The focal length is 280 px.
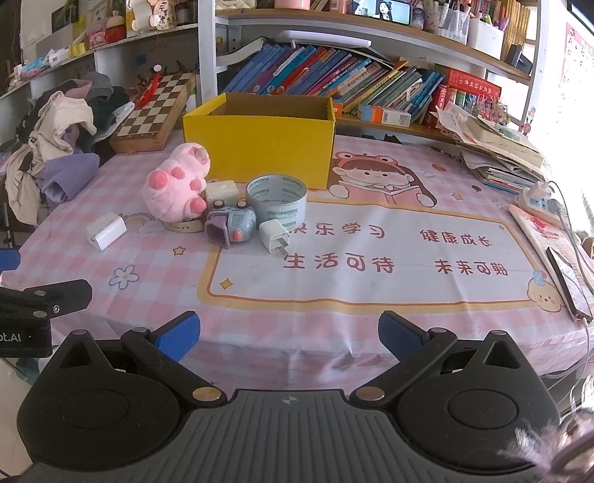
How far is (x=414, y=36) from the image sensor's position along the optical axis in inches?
20.52

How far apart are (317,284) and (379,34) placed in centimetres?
72.9

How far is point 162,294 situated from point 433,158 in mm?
667

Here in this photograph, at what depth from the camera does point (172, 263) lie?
0.305 meters

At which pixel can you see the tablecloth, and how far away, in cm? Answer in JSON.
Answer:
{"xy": [371, 290], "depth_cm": 28.9}

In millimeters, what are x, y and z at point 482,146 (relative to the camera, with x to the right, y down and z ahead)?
(430, -224, 474)

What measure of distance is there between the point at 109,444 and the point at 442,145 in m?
0.869

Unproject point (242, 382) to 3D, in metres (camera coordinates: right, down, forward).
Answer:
(-0.046, 0.136, 0.254)

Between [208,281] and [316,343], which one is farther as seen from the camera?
[208,281]

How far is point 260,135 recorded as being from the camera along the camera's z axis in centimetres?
38.8

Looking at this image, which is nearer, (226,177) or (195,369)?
(195,369)

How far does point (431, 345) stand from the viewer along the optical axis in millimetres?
74

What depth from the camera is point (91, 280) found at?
0.275m

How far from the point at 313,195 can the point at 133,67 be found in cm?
93.3

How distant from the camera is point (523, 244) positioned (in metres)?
0.368

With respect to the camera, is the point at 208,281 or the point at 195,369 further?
the point at 208,281

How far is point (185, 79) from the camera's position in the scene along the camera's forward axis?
0.613 m

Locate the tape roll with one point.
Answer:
(277, 197)

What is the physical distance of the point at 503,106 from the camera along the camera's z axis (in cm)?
58.2
